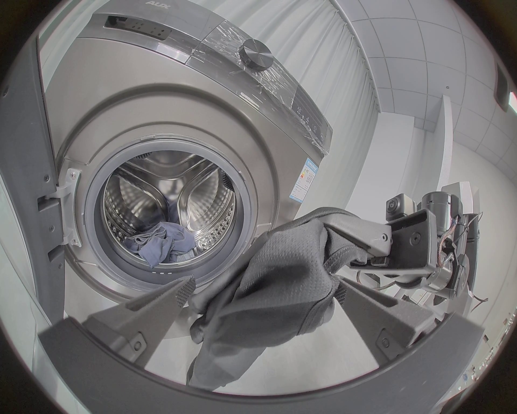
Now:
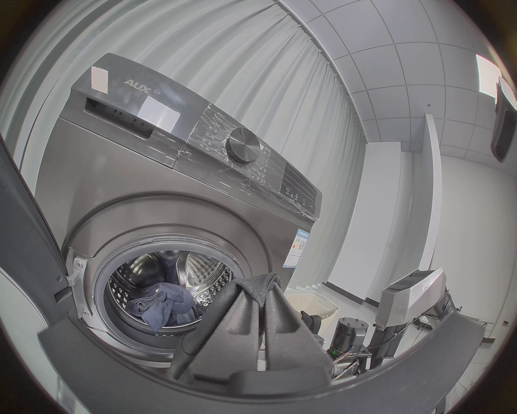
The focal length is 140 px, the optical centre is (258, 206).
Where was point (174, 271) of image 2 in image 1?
[175, 211]
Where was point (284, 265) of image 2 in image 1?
[291, 196]
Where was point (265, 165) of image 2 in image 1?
[277, 79]
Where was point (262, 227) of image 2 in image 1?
[272, 142]
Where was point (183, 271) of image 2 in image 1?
[185, 211]
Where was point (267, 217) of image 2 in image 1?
[277, 133]
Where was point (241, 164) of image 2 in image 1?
[254, 70]
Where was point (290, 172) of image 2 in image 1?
[301, 94]
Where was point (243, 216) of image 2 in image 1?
[252, 124]
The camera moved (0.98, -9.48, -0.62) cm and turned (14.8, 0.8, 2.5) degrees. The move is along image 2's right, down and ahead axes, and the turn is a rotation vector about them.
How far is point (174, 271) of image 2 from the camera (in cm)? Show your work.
In image 1: (175, 211)
Lens distortion: too large to triangulate
Depth by eye ≈ 45.3 cm
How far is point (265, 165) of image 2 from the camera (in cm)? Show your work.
In image 1: (277, 79)
Lens distortion: too large to triangulate
Depth by eye ≈ 25.2 cm
